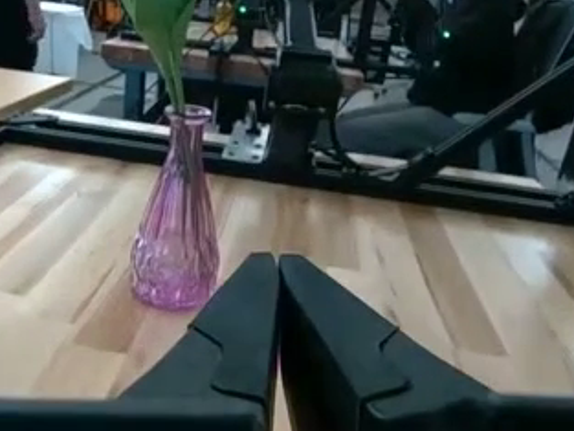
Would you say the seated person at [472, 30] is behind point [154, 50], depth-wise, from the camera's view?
Yep

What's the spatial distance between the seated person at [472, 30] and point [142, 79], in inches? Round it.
Straight line: 42in.

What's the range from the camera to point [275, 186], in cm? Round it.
Close to 72cm.

